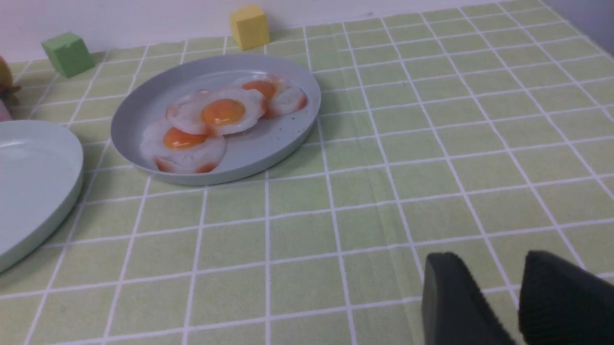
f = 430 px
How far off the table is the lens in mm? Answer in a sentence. The camera is at 236 mm.
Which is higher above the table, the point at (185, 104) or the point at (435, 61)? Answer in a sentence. It's the point at (185, 104).
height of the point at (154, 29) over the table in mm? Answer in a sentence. It's 16 mm up.
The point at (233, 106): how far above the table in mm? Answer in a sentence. Its height is 23 mm.
